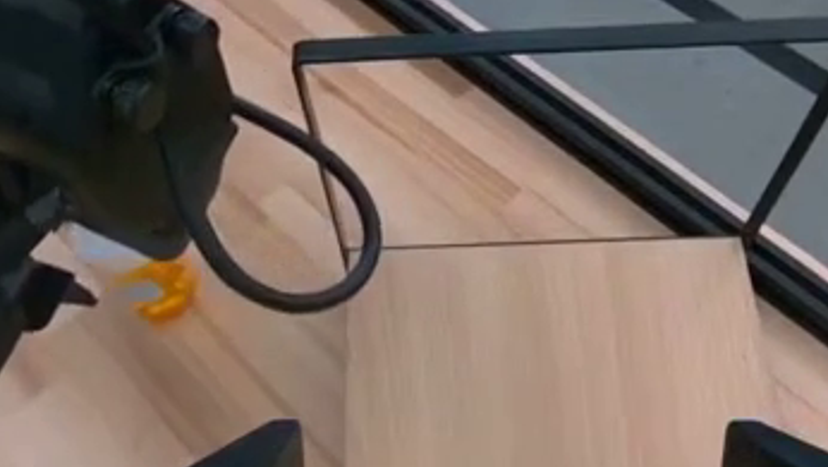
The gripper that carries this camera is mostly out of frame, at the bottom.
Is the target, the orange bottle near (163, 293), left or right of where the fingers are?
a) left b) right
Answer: a) left
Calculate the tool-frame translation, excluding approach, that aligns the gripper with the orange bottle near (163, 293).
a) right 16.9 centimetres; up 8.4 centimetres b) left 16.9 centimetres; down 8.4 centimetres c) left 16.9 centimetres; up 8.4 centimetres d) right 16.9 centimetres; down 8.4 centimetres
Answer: b) left 16.9 centimetres; down 8.4 centimetres
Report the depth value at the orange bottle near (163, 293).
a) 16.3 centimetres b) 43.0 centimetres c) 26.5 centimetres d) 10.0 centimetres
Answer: b) 43.0 centimetres
